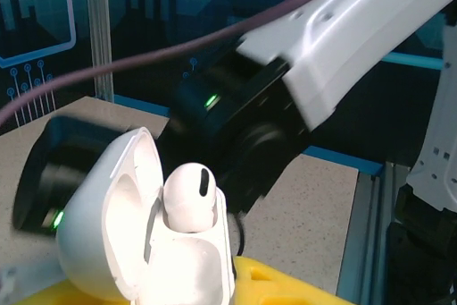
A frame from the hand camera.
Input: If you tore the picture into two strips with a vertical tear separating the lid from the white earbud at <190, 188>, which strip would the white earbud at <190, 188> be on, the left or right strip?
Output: Right.
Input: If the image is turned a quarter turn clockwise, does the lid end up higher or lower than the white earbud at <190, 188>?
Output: Higher.
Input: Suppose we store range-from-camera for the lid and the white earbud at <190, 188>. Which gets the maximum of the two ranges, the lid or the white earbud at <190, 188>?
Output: The white earbud.
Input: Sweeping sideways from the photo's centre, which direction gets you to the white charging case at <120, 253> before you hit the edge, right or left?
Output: Left.
